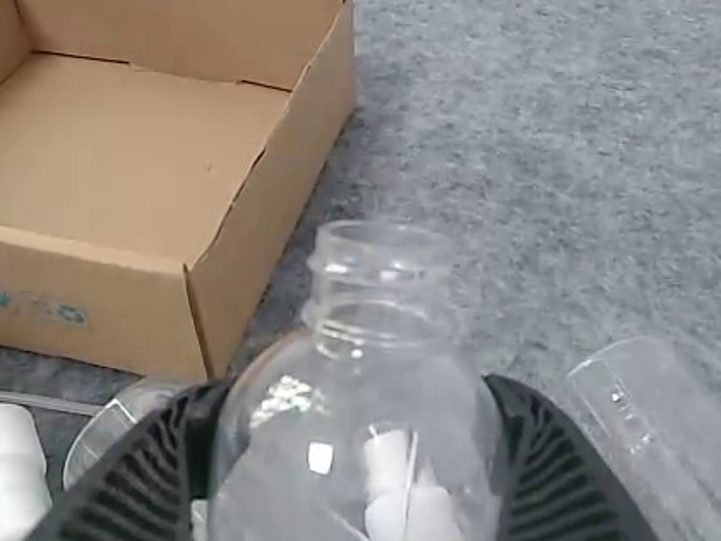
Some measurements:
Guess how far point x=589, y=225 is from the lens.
28.1 centimetres
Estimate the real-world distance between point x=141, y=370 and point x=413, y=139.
14.4 centimetres
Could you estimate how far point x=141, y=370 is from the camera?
23.8 centimetres
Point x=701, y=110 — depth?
32.1 centimetres
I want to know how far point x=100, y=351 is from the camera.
23.7 centimetres
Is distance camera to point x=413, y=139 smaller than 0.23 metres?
No
